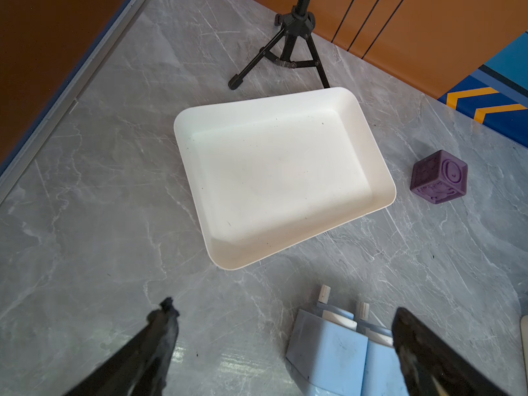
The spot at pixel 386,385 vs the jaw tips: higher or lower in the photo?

lower

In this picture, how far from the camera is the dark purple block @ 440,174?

roughly 34.6cm

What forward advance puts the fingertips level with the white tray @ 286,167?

roughly 24.9cm

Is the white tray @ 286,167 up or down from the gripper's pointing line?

down

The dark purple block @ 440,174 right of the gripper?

yes

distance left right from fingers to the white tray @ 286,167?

left 0.3cm

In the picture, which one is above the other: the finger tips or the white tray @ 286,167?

the white tray @ 286,167

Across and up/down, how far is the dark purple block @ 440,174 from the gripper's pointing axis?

right 23.8cm; down 4.1cm

